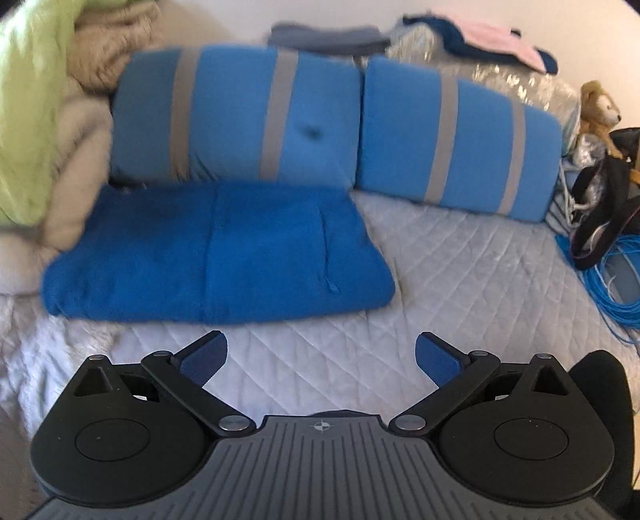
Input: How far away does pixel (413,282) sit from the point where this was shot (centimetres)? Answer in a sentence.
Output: The scene depth at pixel (413,282) is 46.4 centimetres.
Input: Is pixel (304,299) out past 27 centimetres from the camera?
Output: yes
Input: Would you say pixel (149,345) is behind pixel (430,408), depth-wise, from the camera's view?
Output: yes
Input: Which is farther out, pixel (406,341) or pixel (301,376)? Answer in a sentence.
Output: For pixel (406,341) versus pixel (301,376), the deeper object is pixel (406,341).
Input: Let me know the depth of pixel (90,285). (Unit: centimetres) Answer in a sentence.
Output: The camera is separated from pixel (90,285) by 32.0 centimetres.
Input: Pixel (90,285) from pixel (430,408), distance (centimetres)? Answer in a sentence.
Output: The segment joining pixel (90,285) and pixel (430,408) has a length of 43.3 centimetres.
